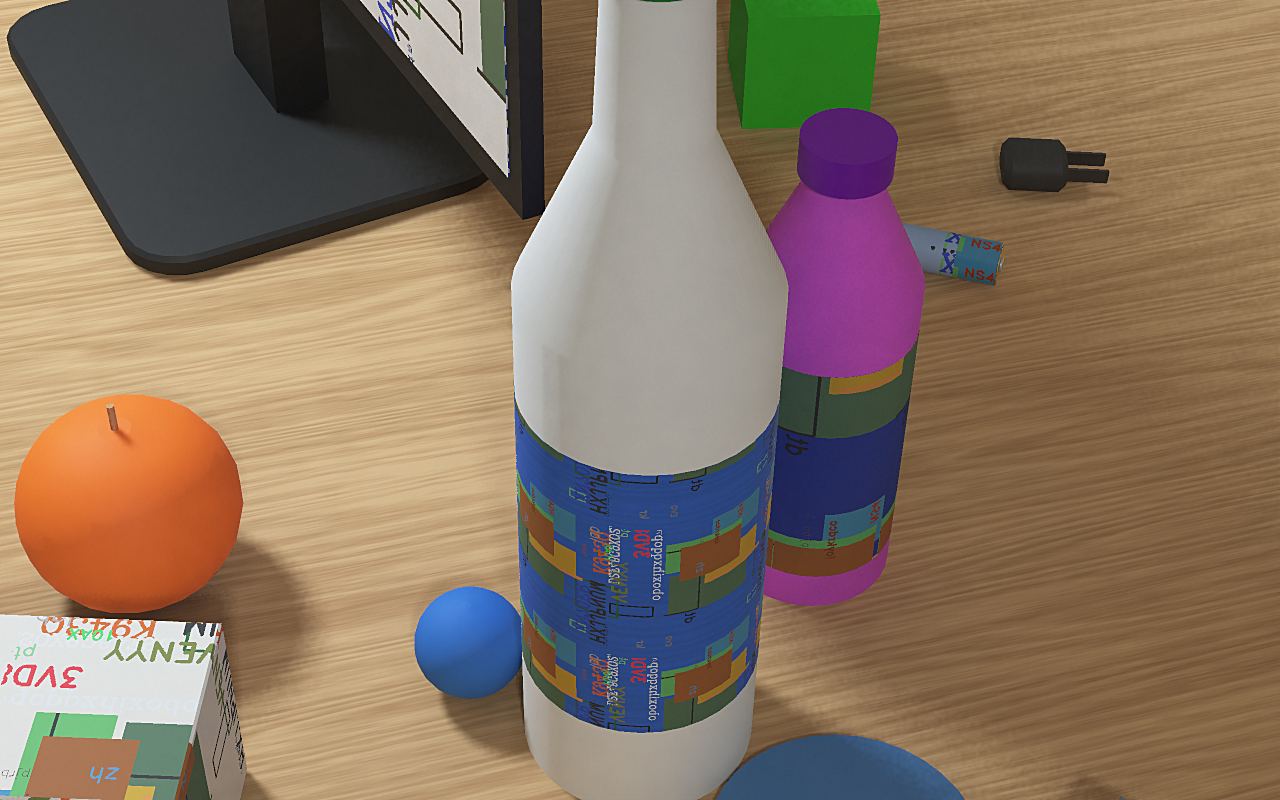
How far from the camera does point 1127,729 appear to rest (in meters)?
0.696

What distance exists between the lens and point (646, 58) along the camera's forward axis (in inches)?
19.88

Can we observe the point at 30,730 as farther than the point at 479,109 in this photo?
No

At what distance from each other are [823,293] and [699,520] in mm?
101

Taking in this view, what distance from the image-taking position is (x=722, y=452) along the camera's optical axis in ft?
1.867

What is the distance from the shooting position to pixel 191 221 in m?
0.877

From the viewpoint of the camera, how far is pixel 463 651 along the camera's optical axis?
0.676 meters

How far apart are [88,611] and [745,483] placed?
26.8cm

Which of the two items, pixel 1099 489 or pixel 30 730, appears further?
pixel 1099 489

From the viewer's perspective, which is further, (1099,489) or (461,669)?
(1099,489)

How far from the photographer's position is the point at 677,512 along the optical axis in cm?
57.8

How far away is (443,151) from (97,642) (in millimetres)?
355

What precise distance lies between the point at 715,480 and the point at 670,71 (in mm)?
123

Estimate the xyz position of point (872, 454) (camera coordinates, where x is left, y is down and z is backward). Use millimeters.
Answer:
(-77, 18, -691)

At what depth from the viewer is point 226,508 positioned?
70.4 centimetres

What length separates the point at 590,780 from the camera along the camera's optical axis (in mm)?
662

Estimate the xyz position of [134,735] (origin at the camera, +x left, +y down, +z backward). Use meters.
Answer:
(0.145, 0.096, -0.596)
